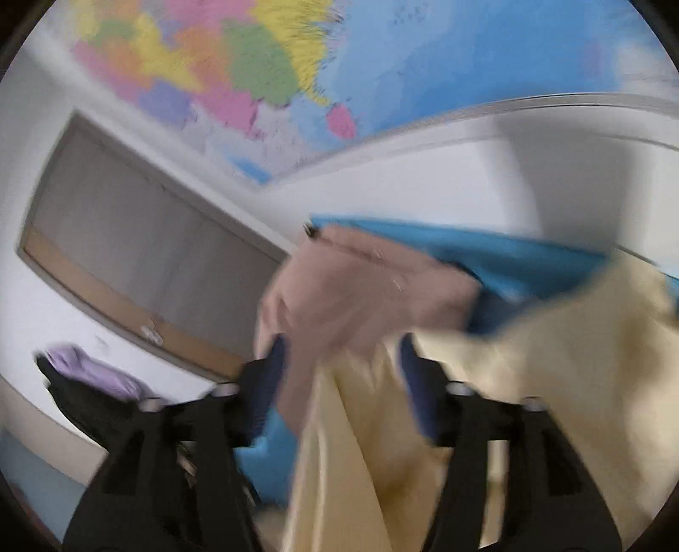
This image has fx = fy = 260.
Along the viewing direction, how far away is point <232, 235>? Tell me briefly.
Answer:
The camera sees point <232, 235> at a depth of 129.2 cm.
Estimate how far from the lens point <334, 232> is. Tell me briefly.
Answer:
Seen from the camera, point <334, 232> lies at a depth of 33.6 cm.
How far away from the viewer does point <249, 257> sit? Tell me briefly.
Answer:
The camera is separated from point <249, 257> by 136.0 cm.
What's the range from the camera to point <310, 154>? Tell me briefly.
Answer:
The range from the camera to point <310, 154> is 22.3 cm.
Which object has the greater depth, point <485, 271> or point <431, 255>? Tell me briefly.
Answer:
Of point <485, 271> and point <431, 255>, the one sitting further away is point <431, 255>.
